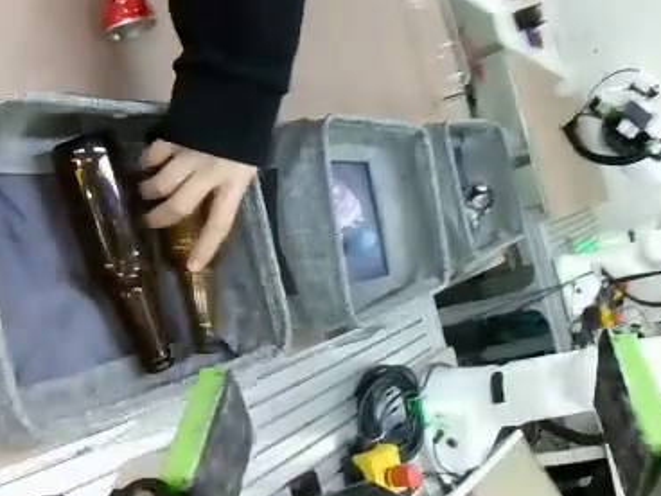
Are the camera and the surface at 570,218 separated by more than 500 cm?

no

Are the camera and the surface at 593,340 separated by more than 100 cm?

yes

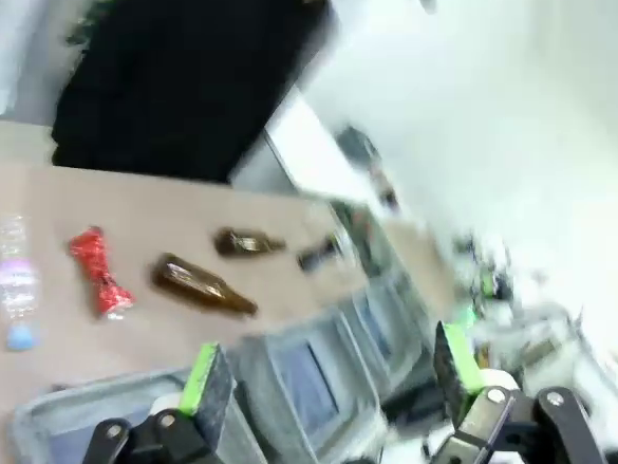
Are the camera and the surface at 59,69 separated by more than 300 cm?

no

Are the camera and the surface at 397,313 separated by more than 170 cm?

no

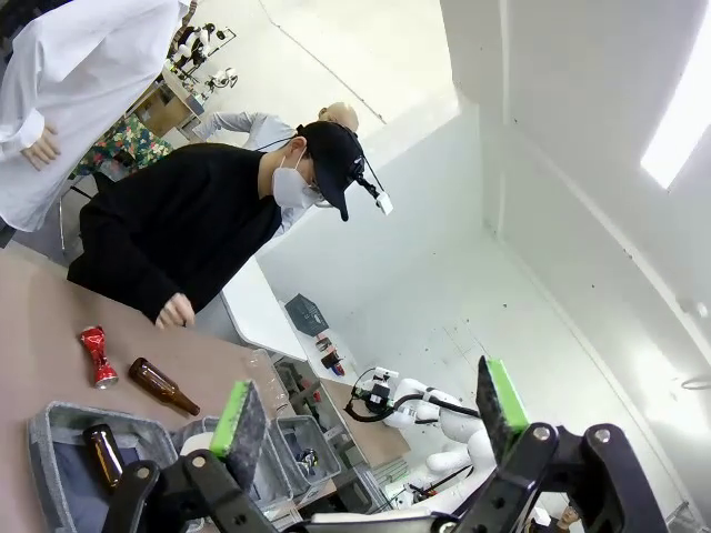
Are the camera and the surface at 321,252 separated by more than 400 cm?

no

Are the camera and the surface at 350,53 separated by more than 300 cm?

yes

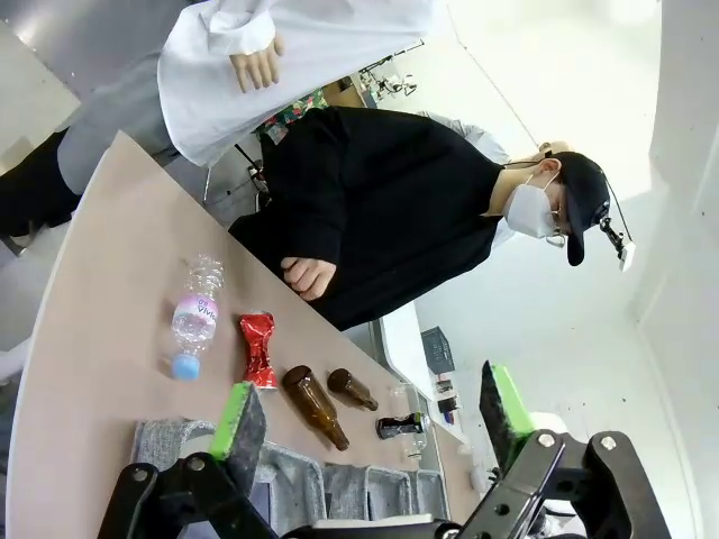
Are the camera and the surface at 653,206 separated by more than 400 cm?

no

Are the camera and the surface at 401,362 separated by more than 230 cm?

no

